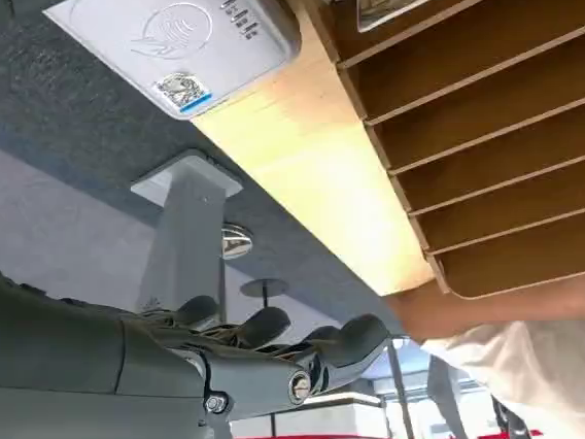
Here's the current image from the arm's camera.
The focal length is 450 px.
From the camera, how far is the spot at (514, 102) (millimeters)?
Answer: About 179 millimeters.
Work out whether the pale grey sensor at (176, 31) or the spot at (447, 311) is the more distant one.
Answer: The spot at (447, 311).
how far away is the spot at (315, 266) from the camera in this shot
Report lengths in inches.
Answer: About 96.7 inches.
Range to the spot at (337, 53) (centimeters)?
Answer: About 15.9 centimeters.
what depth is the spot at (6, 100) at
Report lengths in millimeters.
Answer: About 1177 millimeters.
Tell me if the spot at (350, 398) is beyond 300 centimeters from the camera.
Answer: Yep.
